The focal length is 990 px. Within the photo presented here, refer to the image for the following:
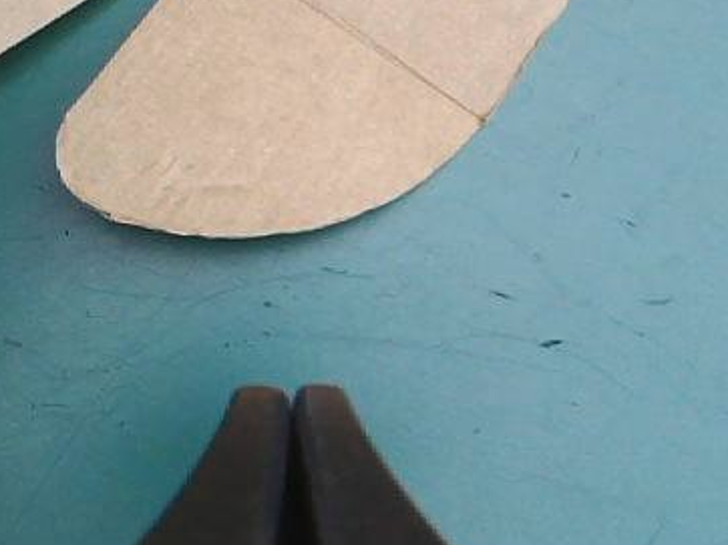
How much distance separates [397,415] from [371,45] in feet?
0.35

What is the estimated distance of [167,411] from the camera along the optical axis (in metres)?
0.28

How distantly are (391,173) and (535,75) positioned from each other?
5.5cm

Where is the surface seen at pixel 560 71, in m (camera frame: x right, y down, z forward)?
(0.058, -0.060, 0.299)

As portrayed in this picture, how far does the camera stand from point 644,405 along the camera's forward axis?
0.30 m

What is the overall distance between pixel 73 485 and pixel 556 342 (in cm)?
14.1

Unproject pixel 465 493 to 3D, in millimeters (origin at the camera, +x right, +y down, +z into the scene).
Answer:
(28, 61, 287)

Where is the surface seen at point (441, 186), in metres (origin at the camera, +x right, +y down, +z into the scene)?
(0.023, -0.025, 0.292)

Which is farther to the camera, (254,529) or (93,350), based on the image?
(93,350)

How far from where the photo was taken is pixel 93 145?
0.860 feet

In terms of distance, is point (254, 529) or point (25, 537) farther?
point (25, 537)

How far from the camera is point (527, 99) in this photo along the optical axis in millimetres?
297

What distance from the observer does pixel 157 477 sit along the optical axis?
27.5 cm

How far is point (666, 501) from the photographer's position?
29.5 centimetres

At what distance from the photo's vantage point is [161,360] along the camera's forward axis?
27.7cm

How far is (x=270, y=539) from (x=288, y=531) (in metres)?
0.02

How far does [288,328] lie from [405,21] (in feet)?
0.32

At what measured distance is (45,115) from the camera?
0.28 meters

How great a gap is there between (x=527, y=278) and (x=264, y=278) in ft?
0.25

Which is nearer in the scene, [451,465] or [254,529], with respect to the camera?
[254,529]

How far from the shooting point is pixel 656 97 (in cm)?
30.2
